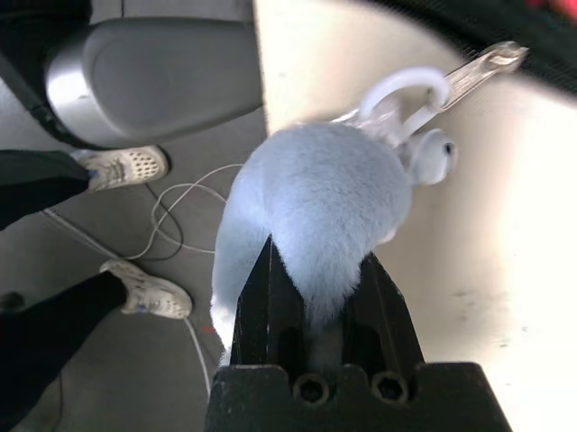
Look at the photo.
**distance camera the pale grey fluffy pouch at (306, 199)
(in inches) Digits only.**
4

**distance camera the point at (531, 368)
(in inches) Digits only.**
6

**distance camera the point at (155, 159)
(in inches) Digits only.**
41

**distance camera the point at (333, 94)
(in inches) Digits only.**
5

